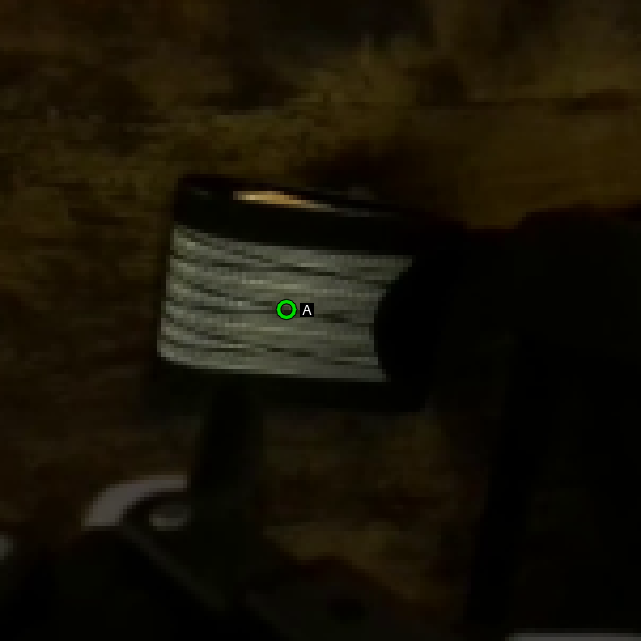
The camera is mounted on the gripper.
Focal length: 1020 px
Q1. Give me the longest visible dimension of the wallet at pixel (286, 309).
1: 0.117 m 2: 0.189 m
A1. 1

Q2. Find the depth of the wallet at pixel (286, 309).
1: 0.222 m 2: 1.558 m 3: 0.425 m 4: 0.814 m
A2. 3

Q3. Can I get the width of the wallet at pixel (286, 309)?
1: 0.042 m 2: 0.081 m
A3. 2

